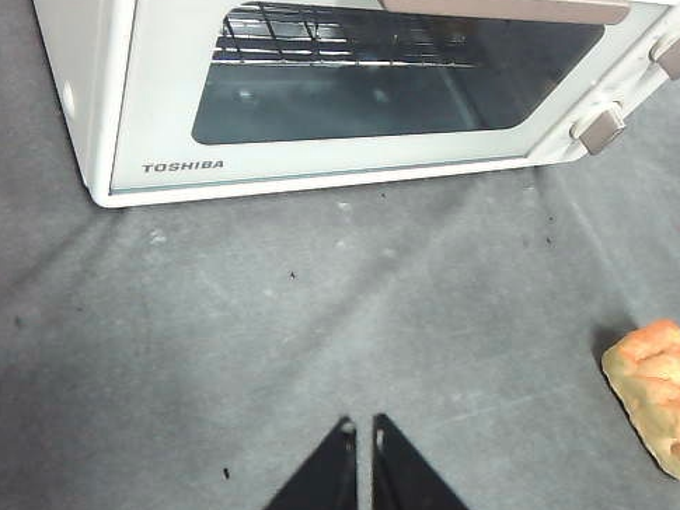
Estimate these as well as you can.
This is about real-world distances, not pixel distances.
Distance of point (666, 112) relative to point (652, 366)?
About 35.6 centimeters.
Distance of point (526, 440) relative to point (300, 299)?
About 16.5 centimeters.
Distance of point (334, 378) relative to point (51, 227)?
About 17.0 centimeters.
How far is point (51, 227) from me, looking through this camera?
The camera is 34.0 centimeters from point (51, 227).
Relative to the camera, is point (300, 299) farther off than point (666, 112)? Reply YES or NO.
NO
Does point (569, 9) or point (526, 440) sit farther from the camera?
The farther one is point (526, 440).
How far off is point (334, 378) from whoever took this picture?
The camera is 35.7 centimeters from point (334, 378).
